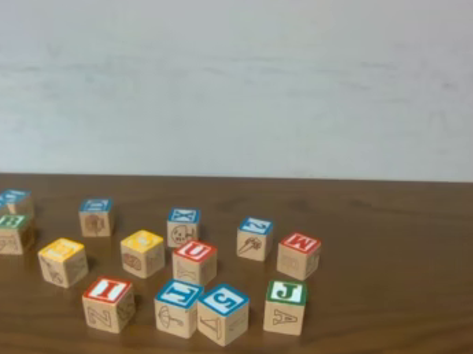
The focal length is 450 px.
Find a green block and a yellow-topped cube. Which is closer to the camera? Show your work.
Green block: pixel (288, 292), depth: about 34.6 cm
Yellow-topped cube: pixel (141, 247), depth: about 40.0 cm
Depths: 34.6 < 40.0
Answer: green block
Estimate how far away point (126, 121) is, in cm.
58.5
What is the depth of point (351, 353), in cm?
33.3
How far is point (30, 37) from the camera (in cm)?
53.5
